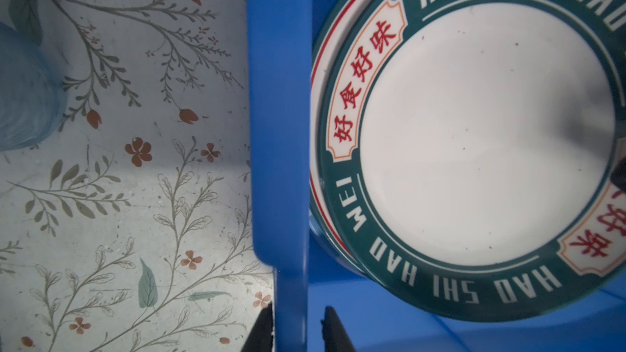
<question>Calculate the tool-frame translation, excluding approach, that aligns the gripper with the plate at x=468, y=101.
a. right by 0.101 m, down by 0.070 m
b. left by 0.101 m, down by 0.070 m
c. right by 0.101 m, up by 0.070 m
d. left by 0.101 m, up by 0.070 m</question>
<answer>c.</answer>
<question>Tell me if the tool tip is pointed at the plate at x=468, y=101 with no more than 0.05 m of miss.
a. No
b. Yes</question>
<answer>a.</answer>
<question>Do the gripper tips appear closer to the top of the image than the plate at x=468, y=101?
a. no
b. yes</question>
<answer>a.</answer>
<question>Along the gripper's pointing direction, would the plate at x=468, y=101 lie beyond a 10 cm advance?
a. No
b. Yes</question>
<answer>a.</answer>
